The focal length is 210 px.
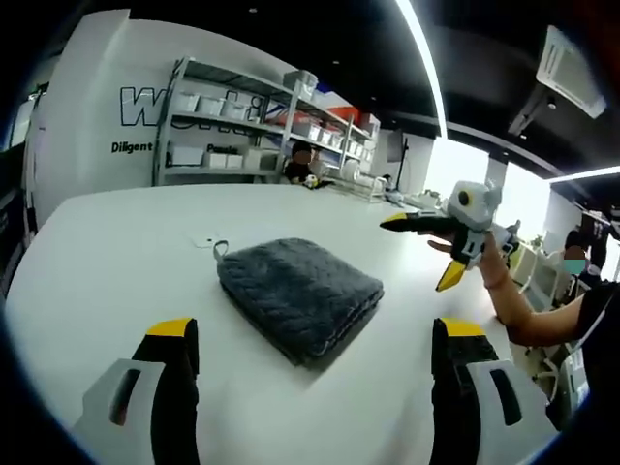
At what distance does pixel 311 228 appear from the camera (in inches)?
22.61

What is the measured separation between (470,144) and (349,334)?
22.479 ft

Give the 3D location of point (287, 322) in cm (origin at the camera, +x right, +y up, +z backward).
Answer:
(-2.5, -8.7, -18.2)

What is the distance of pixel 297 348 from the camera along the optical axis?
16.9 cm

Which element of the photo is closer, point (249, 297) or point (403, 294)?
point (249, 297)

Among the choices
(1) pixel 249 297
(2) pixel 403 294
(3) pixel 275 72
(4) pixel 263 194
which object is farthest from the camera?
(3) pixel 275 72

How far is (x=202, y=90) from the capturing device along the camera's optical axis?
6.016ft

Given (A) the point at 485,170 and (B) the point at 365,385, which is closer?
(B) the point at 365,385

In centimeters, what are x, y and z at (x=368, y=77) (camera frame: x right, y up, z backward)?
(107.6, 303.0, -308.9)

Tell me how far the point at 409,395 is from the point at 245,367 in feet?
0.542

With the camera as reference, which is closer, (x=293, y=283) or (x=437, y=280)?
(x=293, y=283)

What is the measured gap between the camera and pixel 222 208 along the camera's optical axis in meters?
0.574

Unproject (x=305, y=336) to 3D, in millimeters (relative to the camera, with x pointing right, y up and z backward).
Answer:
(-7, -95, -168)

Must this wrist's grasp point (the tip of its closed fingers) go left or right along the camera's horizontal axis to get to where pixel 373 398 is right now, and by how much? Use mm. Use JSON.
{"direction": "right", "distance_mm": 59}

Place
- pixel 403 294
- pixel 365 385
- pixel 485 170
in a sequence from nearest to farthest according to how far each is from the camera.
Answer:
pixel 365 385
pixel 403 294
pixel 485 170

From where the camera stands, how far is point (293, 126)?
2991 mm

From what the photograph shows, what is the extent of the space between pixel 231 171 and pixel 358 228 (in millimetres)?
2004

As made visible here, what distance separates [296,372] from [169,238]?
0.341 m

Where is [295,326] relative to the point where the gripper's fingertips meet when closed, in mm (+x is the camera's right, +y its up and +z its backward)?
(-14, -39, -53)

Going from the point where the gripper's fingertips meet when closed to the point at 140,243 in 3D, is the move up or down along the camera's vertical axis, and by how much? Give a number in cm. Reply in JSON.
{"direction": "up", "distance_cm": 2.7}

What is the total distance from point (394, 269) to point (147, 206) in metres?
0.690

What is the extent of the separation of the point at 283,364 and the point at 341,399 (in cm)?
6.5

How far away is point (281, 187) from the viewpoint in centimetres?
118.8

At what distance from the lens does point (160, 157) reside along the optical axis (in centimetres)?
138.8

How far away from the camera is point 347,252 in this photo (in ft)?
1.518

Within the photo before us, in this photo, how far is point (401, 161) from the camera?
6.737 ft

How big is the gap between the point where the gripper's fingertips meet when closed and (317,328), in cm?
6.5
